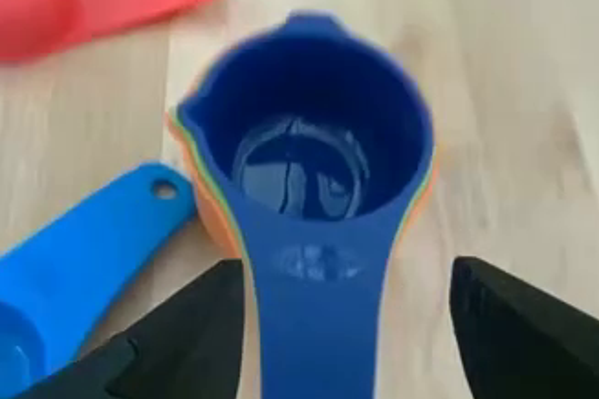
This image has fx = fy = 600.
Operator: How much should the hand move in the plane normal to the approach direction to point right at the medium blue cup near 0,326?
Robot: Left 10.4 centimetres / down 5.5 centimetres.
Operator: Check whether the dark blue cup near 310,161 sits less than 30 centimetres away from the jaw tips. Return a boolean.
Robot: True
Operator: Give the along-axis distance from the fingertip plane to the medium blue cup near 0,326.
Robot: 6.7 centimetres.
